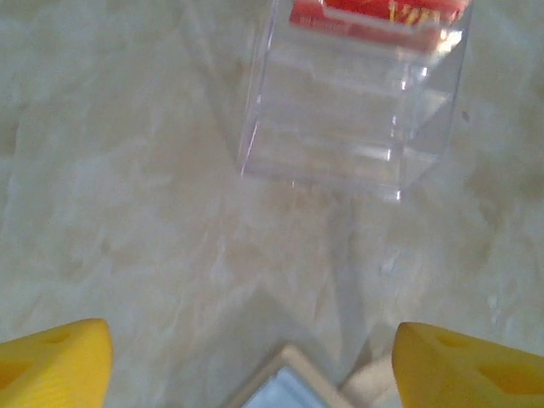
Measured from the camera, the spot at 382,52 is 23cm away.
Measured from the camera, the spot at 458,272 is 25cm away.
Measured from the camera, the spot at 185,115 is 23cm away.
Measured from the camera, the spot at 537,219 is 27cm away.
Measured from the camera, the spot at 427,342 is 8cm away.
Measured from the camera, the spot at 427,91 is 26cm away.
